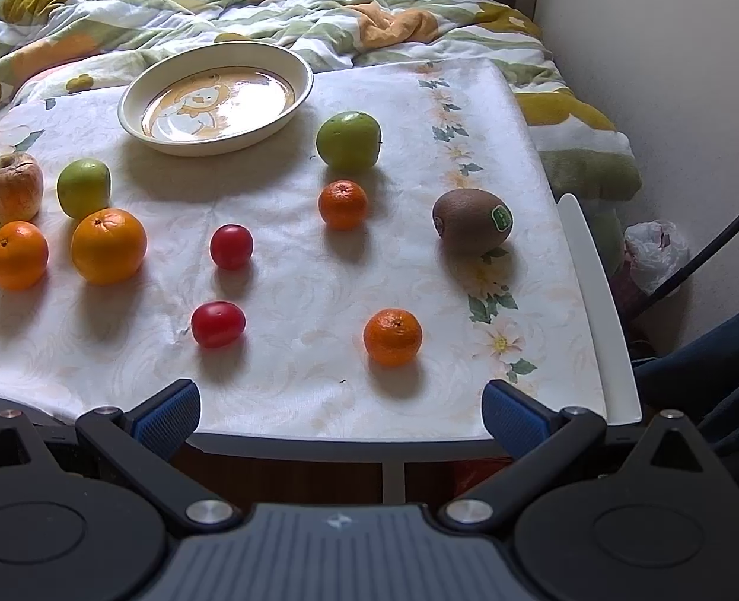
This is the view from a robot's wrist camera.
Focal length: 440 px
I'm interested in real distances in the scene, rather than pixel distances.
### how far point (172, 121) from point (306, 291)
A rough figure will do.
24 cm.

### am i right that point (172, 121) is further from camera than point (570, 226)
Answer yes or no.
Yes.

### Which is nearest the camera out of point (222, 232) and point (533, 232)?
Point (222, 232).

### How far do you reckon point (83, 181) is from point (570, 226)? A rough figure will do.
39 cm.

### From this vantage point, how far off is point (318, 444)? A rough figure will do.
24 cm.

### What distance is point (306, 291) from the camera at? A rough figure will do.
30 cm.

